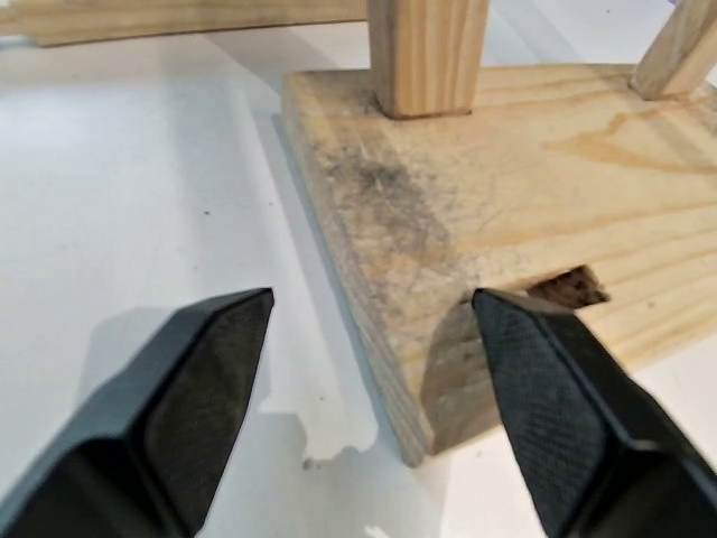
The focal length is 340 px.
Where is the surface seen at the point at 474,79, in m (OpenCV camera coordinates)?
(0.044, -0.081, 0.133)

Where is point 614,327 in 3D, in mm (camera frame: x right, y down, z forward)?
(80, 13, 109)

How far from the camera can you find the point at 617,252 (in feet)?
0.390

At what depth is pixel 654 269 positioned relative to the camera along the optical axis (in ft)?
0.389

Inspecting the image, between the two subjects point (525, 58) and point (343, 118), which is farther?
point (525, 58)

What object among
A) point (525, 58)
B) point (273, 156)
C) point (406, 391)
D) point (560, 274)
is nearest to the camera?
point (406, 391)

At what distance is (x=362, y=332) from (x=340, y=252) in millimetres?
27

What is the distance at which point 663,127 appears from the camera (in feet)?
0.542

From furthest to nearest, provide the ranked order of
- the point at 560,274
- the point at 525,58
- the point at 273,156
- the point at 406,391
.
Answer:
the point at 525,58 → the point at 273,156 → the point at 560,274 → the point at 406,391

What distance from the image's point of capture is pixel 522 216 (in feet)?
0.388

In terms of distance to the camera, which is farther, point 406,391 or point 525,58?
point 525,58

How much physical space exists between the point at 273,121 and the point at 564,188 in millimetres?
131

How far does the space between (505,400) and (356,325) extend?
5.3cm

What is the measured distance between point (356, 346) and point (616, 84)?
0.641 feet

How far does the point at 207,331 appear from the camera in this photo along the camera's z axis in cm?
6.7

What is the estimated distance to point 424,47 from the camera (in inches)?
4.74

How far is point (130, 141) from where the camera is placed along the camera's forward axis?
14.5 centimetres

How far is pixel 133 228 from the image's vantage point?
12.7cm

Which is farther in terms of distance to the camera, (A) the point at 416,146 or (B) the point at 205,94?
(B) the point at 205,94

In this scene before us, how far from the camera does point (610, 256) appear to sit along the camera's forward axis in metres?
0.118

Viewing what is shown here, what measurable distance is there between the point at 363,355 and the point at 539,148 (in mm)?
107

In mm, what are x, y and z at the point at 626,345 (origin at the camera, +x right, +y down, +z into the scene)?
(84, 19, 108)

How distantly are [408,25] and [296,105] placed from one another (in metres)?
0.047
